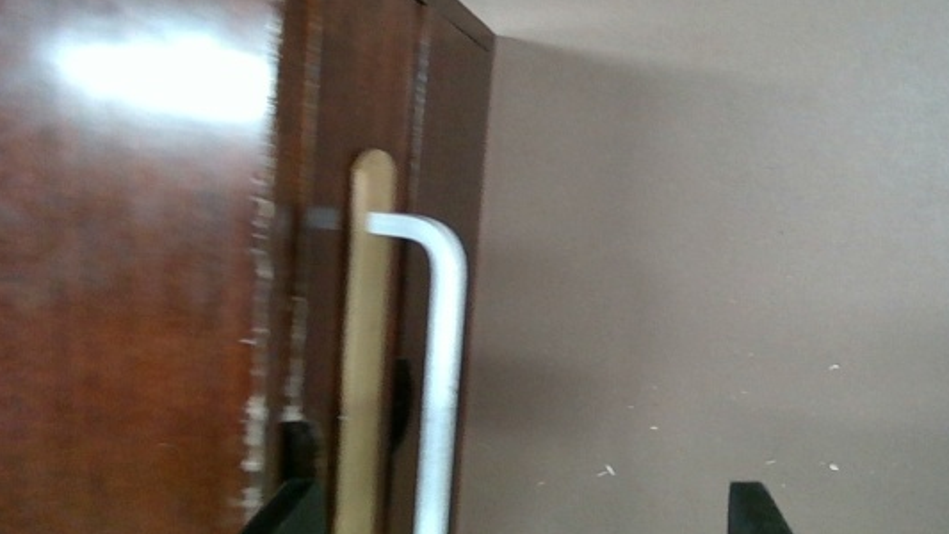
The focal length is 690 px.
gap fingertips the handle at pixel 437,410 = 0.073 m
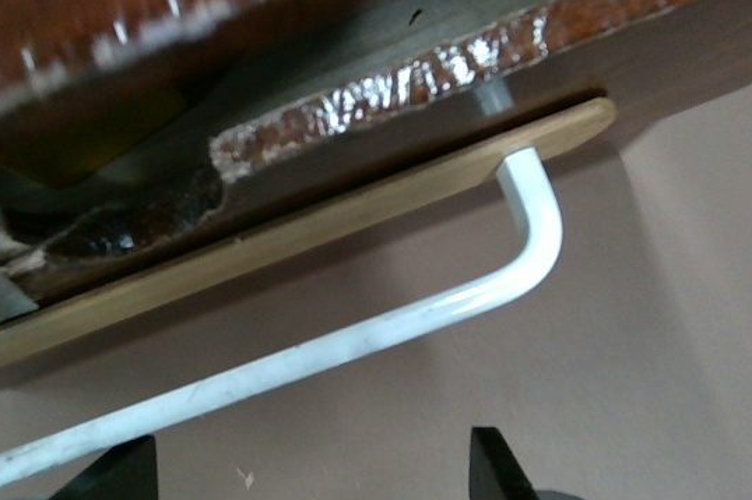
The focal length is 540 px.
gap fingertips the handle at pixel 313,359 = 0.058 m
